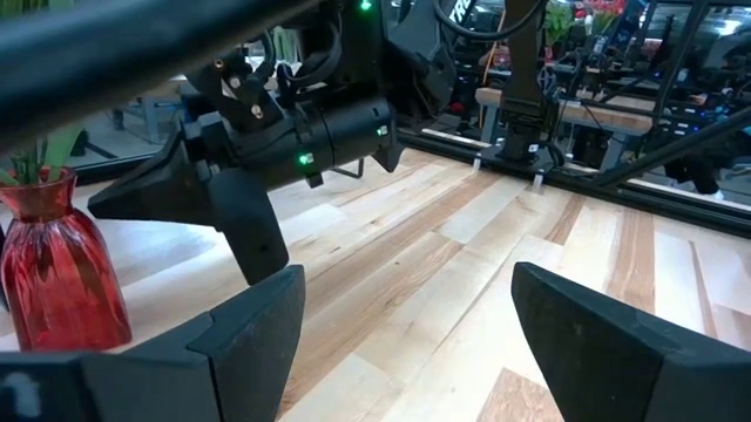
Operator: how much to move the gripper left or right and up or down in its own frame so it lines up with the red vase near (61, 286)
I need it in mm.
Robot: Left 198 millimetres, down 61 millimetres
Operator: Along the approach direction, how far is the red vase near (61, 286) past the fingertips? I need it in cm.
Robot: ~9.7 centimetres
